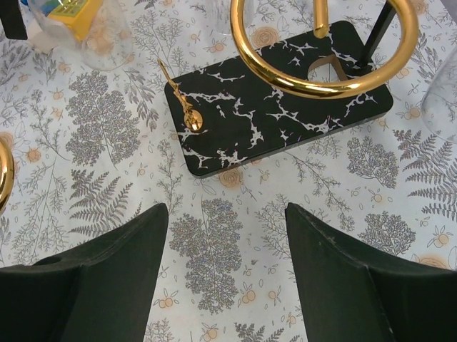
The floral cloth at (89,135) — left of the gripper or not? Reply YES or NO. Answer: YES
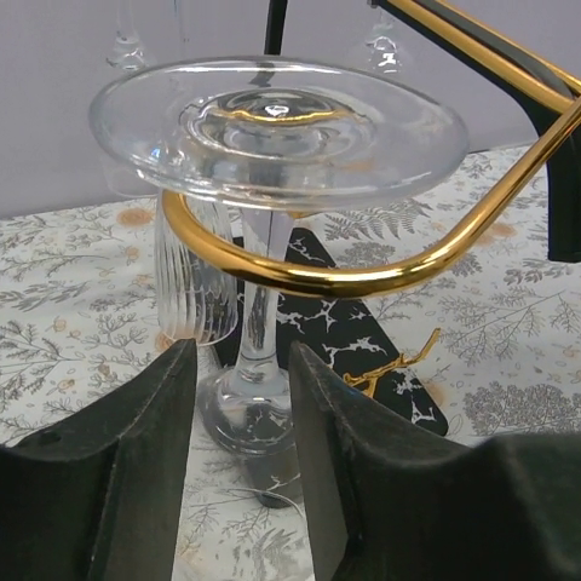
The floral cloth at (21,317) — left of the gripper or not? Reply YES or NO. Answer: YES
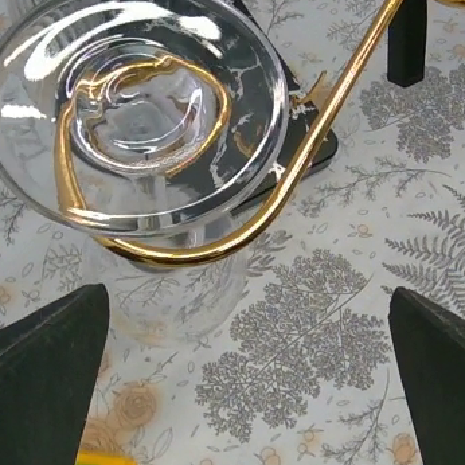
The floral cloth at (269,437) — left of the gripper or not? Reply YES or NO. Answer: NO
